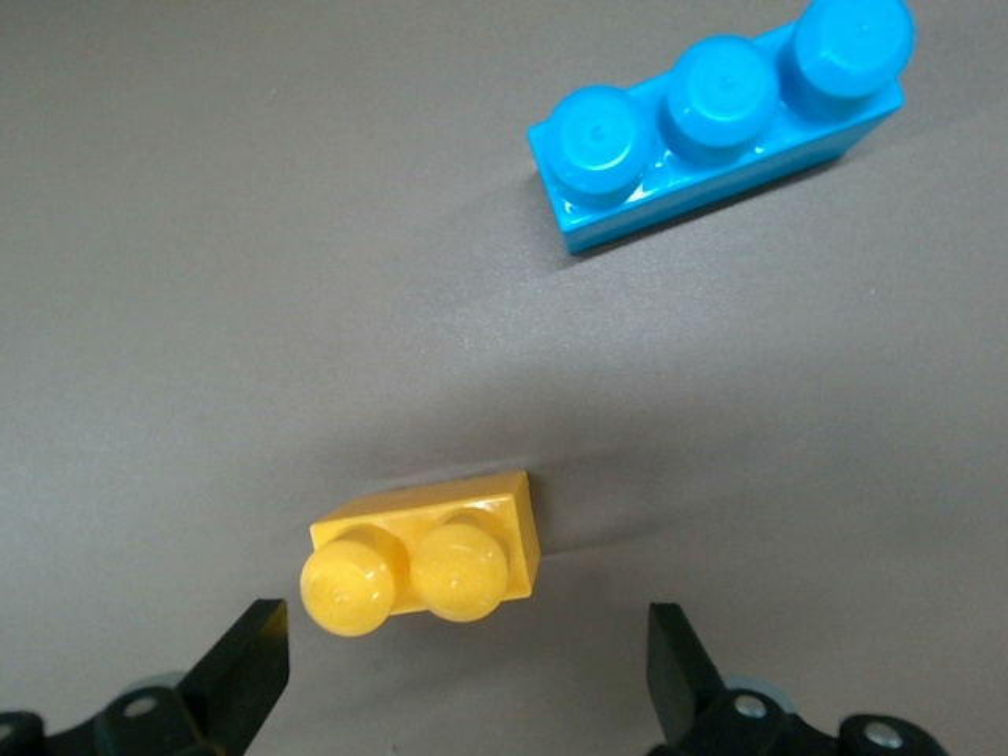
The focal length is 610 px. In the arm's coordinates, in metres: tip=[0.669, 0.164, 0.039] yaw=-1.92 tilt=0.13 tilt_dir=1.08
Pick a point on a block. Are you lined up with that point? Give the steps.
Block: pixel (422, 556)
Going straight down, the gripper lands at: (470, 615)
Offset right in the picture ≈ -0.011 m
Offset up in the picture ≈ 0.018 m
Picture right, in the arm's axes = (cos(yaw), sin(yaw)) = (cos(-1.92), sin(-1.92)) = (-0.342, -0.940)
Picture up, in the arm's axes = (-sin(yaw), cos(yaw)) = (0.940, -0.342)
Move = offset right × picture right + offset up × picture up = -0.011 × (-0.342, -0.940) + 0.018 × (0.940, -0.342) = (0.021, 0.004) m
Target = tip + move = (0.669, 0.164) + (0.021, 0.004) = (0.690, 0.168) m
Length of the move = √(0.021² + 0.004²) = 0.021 m
Lined up (within 0.02 m)? 0.021 ≥ 0.02, so no
